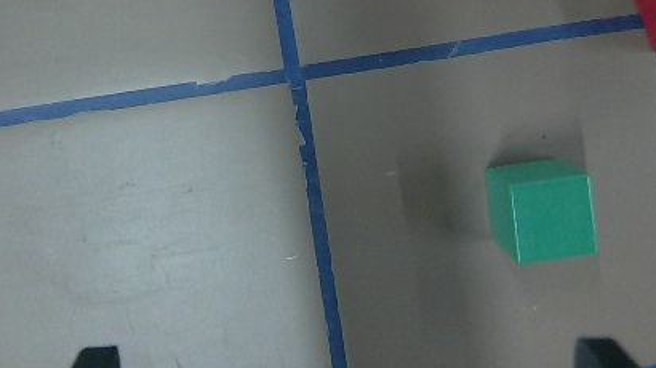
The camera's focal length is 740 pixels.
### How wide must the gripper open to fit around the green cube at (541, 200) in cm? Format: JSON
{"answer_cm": 6.1}

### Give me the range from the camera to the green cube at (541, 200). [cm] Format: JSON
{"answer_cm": 44.2}

